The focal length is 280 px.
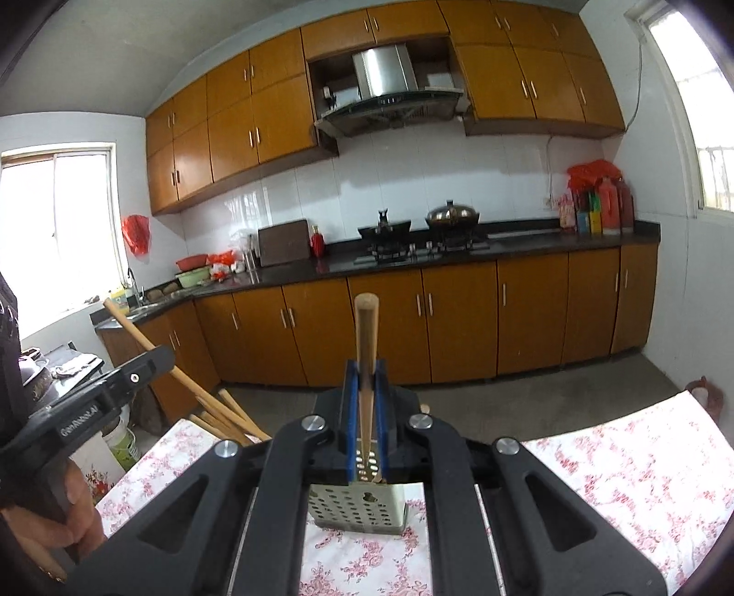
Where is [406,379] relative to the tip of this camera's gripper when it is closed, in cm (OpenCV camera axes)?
(22.7, 41.1, 139.5)

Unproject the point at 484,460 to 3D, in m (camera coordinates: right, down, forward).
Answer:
(0.034, 0.046, 0.066)

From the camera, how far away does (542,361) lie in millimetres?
1322

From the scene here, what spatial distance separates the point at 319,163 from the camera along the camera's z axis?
1.781 m

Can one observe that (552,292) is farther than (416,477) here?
Yes

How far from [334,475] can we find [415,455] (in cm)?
2.3

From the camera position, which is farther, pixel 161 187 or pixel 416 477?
pixel 161 187

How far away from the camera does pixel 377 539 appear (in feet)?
0.873

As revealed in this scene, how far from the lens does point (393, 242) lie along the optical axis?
1.525m

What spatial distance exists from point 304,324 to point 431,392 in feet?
2.641

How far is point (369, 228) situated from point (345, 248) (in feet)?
1.445

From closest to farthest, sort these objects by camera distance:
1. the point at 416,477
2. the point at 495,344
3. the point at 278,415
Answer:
the point at 416,477, the point at 495,344, the point at 278,415

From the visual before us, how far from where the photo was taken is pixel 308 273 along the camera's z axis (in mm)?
1499

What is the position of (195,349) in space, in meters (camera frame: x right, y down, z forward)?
(-1.150, 0.339, 1.631)

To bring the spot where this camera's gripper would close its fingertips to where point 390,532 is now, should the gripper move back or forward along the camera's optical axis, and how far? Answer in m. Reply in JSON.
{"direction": "forward", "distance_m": 0.142}

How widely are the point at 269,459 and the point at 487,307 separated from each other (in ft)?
4.556

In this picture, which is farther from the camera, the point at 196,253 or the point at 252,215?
the point at 196,253

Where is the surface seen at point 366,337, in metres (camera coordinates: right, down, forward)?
(0.000, 0.014, 0.099)

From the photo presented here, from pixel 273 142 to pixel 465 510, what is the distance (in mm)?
1794

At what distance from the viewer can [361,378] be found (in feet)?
0.360

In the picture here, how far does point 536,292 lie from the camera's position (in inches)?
48.11

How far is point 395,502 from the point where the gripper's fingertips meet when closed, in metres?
0.215

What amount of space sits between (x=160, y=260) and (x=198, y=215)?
0.527 meters

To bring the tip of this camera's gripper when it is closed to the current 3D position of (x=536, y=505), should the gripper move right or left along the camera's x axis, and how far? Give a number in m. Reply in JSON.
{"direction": "right", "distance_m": 0.039}

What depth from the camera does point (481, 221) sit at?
167.9cm

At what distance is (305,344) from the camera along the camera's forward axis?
1.570m

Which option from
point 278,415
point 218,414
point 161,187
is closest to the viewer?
point 218,414
